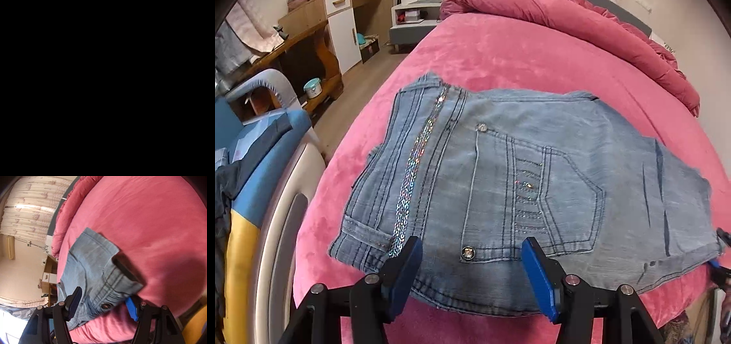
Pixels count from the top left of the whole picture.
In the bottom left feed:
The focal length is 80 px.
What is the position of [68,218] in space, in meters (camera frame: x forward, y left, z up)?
(0.696, 0.359, 0.518)

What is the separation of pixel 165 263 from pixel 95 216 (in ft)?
0.720

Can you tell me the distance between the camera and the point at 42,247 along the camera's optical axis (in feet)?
5.613

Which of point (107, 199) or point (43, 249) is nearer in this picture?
point (107, 199)

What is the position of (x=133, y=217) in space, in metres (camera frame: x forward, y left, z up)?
(0.103, -0.051, 0.078)

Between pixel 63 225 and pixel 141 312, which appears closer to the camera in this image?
pixel 141 312

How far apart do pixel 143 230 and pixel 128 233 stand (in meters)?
0.027

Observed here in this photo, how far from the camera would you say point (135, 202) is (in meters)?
0.092

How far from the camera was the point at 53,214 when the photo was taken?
126.2 centimetres

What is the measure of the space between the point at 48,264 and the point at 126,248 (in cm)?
239.6

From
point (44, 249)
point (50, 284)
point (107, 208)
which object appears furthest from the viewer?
point (44, 249)

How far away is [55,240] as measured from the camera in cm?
86.8

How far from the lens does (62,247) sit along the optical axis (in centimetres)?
73.4

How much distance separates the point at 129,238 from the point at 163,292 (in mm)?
89

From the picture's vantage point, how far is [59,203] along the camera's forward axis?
112.6 centimetres

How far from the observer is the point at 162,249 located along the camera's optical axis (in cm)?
7.0

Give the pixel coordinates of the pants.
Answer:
(93, 268)

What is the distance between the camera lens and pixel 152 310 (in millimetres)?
59
